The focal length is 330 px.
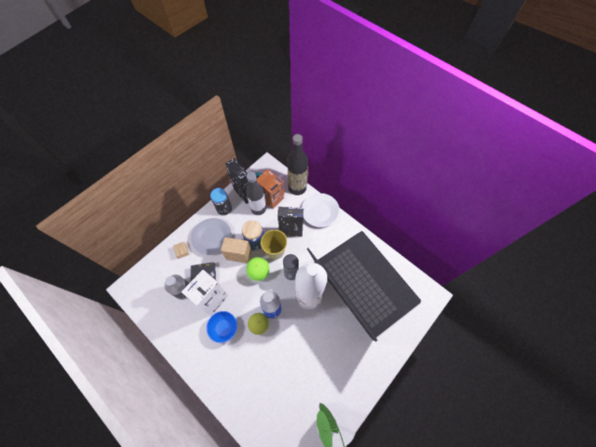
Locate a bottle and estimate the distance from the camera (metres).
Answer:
[270, 304], 0.961 metres

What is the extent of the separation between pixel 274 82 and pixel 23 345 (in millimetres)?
2171

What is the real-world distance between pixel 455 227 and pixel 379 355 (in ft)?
1.67

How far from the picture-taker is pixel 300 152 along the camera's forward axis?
1.09m

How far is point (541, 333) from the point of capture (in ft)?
5.45

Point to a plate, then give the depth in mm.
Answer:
(320, 209), 1273 mm

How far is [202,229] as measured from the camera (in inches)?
48.42

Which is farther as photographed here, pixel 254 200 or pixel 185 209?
pixel 185 209

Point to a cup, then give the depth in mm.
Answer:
(274,244), 1211 mm

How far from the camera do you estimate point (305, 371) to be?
3.389 ft

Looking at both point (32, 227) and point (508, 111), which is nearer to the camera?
point (508, 111)

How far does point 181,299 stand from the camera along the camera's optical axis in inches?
44.01

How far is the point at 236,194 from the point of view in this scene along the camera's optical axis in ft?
4.28

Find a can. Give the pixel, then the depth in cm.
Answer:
[291,266], 103.9 cm

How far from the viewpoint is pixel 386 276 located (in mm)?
1153

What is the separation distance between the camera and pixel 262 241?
1122 millimetres

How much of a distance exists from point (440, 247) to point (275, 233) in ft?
2.15

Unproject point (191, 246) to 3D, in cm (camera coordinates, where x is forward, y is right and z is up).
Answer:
(121.0, -39.4, -8.4)

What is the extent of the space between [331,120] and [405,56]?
420 millimetres

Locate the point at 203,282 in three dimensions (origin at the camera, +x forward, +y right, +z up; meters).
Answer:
(0.973, -0.281, -0.176)

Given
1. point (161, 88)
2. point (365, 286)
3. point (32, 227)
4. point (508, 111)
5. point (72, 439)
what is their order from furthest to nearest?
point (161, 88) → point (32, 227) → point (72, 439) → point (365, 286) → point (508, 111)
